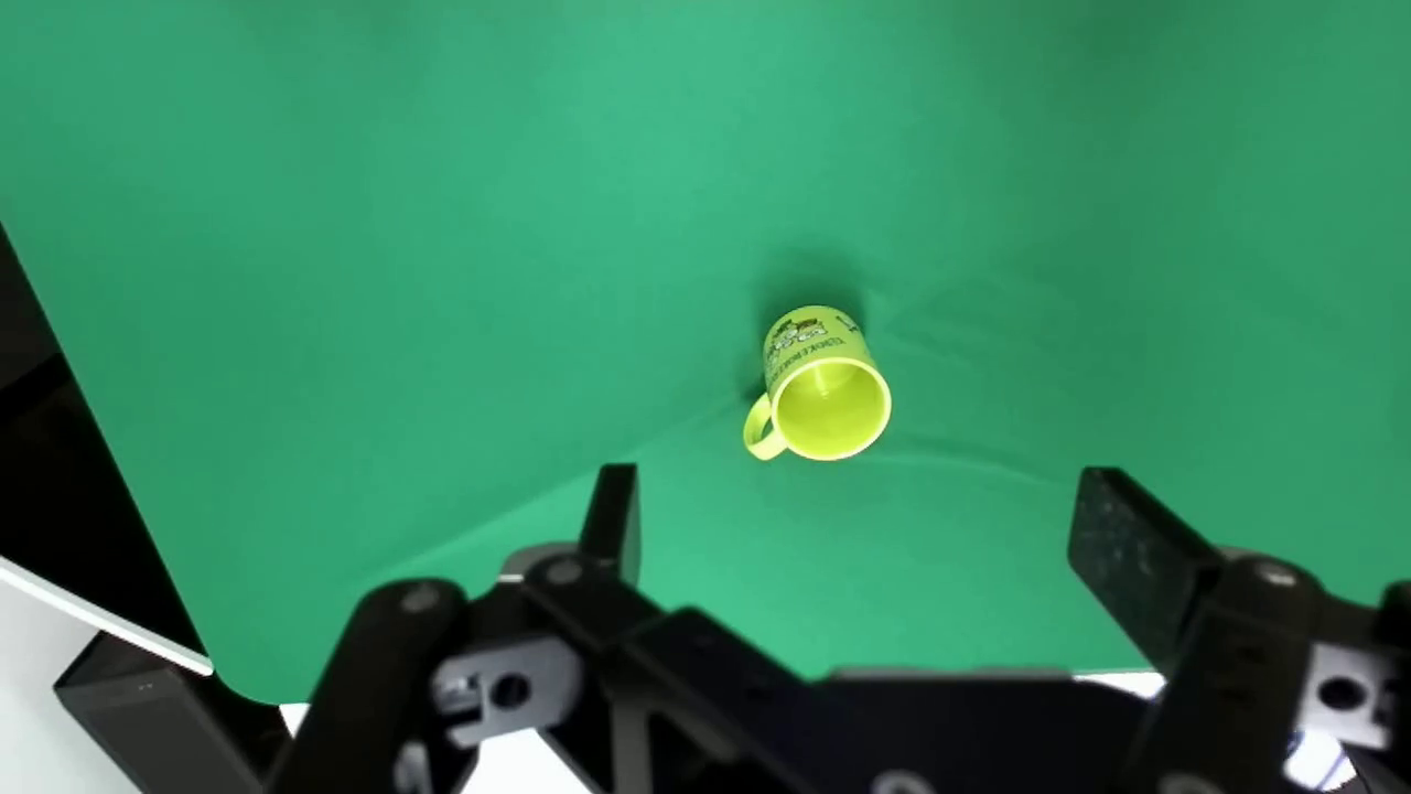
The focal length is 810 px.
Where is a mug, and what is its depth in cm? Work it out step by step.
Position in the image: (830, 409)
Opposite edges: (816, 460), (823, 306)
Apparent size = √((823 − 816)² + (460 − 306)²) = 154 px
Actual size ≈ 12.0 cm
Depth = focal length × actual size / apparent size = 810 × 12.0 / 154 = 63.1 cm
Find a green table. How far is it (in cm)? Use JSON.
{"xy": [441, 277], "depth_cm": 62.7}
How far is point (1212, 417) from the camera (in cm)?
70.6
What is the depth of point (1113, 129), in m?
0.58
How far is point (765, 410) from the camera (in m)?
0.64
